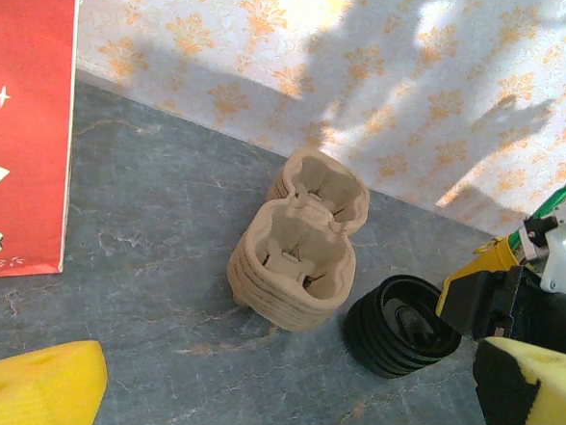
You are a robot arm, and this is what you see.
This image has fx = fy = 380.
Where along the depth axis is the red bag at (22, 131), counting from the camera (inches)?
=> 8.0 in
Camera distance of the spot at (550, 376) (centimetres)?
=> 6.8 cm
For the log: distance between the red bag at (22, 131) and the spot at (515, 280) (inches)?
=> 13.4 in
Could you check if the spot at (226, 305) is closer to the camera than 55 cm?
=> yes
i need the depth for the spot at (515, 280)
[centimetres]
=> 28.5 cm
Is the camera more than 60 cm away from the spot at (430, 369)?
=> no
